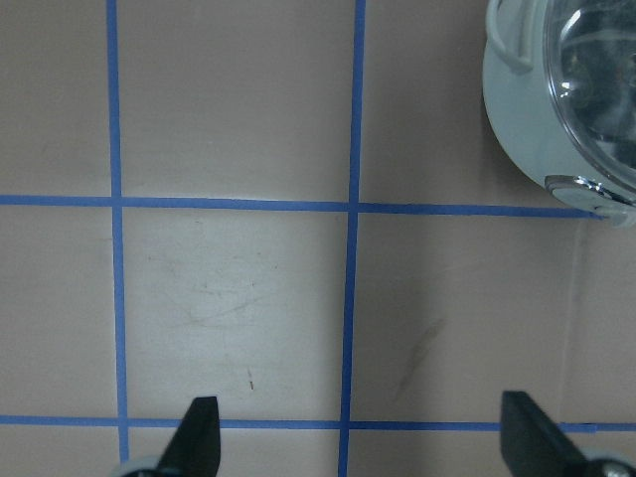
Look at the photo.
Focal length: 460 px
Let me know the depth of the point at [210, 408].
(A) 14 cm (B) 29 cm
Answer: (A) 14 cm
which is deeper the point at [491, 95] or the point at [145, 354]
(A) the point at [145, 354] (B) the point at [491, 95]
Answer: (A) the point at [145, 354]
Distance of the point at [392, 387] from the lens?
(A) 76 cm (B) 50 cm
Answer: (B) 50 cm
From the camera, how far is the point at [368, 145]?
(A) 69 cm (B) 101 cm (C) 46 cm
Answer: (C) 46 cm
In this picture, how far from the camera is the point at [208, 99]?
(A) 45 cm (B) 120 cm (C) 74 cm
Answer: (A) 45 cm
The point at [145, 354] and the point at [208, 99]: distance?
(A) 63 cm (B) 41 cm (C) 27 cm
Answer: (C) 27 cm
Camera distance of the point at [17, 213]?
(A) 47 cm (B) 15 cm (C) 9 cm (D) 27 cm
Answer: (A) 47 cm
